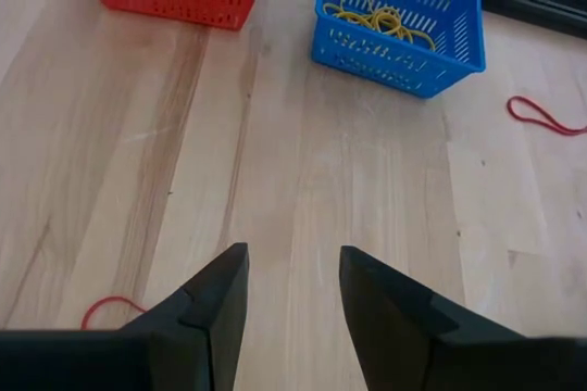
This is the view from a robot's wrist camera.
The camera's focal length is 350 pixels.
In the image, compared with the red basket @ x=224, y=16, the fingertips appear lower.
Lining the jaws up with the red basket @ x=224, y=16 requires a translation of 1.8 inches left and 3.8 inches up.
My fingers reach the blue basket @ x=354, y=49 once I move 2.6 inches right, 2.7 inches up and 9.2 inches forward.
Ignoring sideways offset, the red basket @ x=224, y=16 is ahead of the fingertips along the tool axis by 9.9 inches.
